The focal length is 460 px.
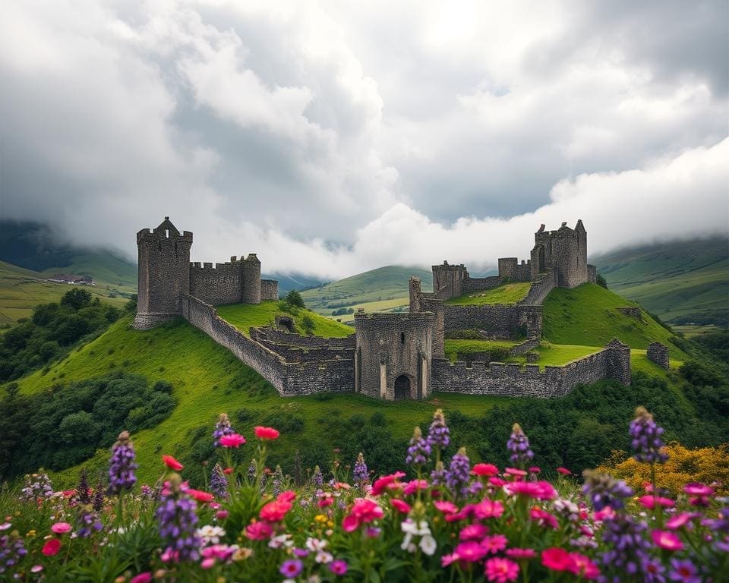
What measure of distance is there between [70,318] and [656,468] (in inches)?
2583

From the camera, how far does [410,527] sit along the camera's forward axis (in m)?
3.80

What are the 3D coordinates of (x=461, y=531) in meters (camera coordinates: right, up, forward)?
(0.84, -2.07, 3.96)

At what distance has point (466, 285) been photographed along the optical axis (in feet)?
191

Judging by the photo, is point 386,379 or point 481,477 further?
point 386,379

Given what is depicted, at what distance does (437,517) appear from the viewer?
4.41 metres

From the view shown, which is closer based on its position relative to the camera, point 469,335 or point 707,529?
point 707,529

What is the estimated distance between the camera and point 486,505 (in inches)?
161

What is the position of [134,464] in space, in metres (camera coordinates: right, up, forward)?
(-2.39, -1.80, 4.76)

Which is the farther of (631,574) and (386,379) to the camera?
(386,379)

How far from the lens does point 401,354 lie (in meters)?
30.5

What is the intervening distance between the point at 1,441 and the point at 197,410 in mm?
14918

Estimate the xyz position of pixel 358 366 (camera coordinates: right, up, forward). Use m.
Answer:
(-0.39, -5.13, 31.45)

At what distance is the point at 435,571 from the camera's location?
13.1 ft

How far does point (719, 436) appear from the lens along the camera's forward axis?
98.6ft

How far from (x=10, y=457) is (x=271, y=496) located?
37.2m

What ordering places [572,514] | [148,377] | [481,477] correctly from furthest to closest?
[148,377], [481,477], [572,514]

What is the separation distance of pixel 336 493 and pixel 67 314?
6808 centimetres

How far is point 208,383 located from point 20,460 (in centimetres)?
1357

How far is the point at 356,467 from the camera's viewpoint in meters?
7.67

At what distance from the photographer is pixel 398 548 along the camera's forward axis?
172 inches

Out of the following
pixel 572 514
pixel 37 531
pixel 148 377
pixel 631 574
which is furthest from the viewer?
pixel 148 377

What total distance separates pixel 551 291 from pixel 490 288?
7107 millimetres
